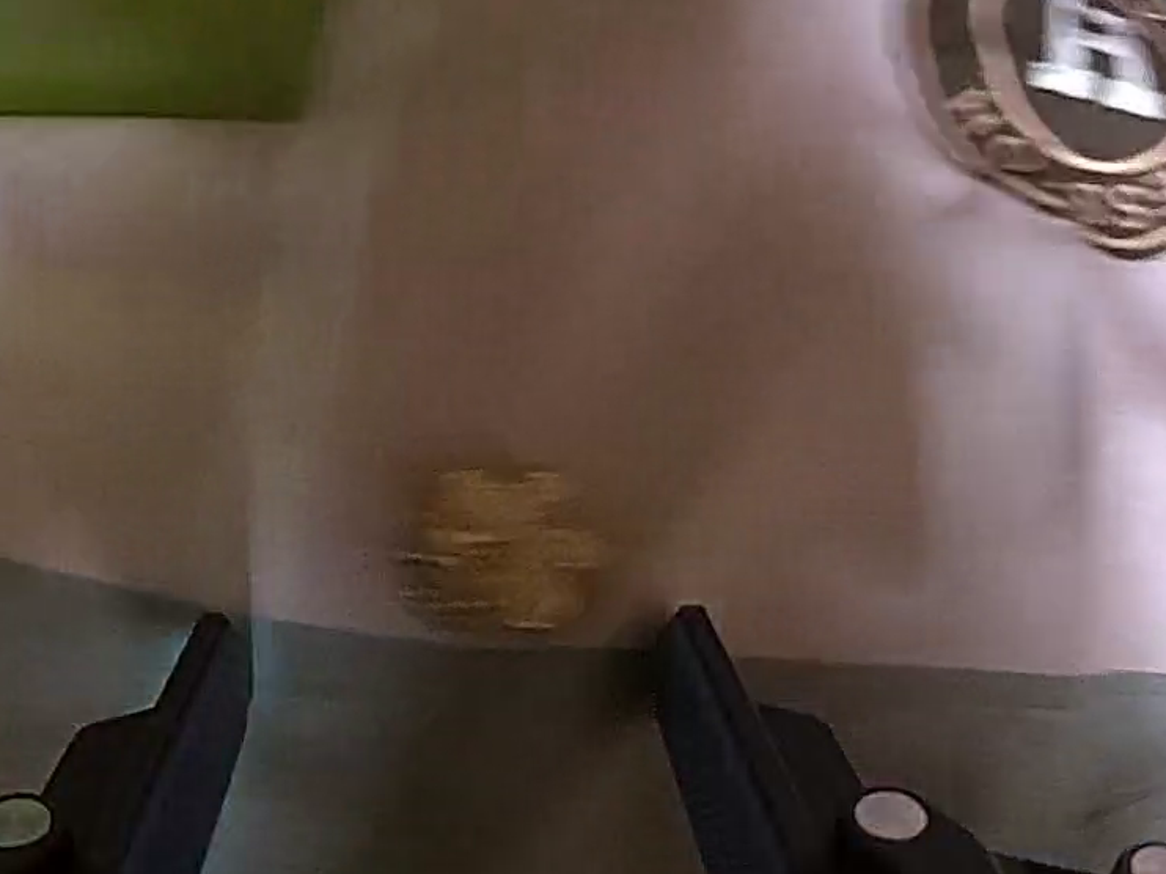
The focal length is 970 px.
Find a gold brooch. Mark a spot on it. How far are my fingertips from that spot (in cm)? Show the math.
Where the fingertips would meet: at (466, 655), depth ~ 12.9 cm
Gold brooch: at (502, 543), depth ~ 12.6 cm
Forward = object depth - fingertip depth = 12.6 - 12.9 = -0.3 cm
Right of the fingertips ~ 0.5 cm
Down from the fingertips ~ -1.6 cm
Straight-line distance = sqrt(forward**2 + right**2 + down**2) = sqrt((-0.3)**2 + 0.5**2 + (-1.6)**2) = 1.7 cm
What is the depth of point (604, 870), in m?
0.116
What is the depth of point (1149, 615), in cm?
12.1
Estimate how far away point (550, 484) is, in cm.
12.7
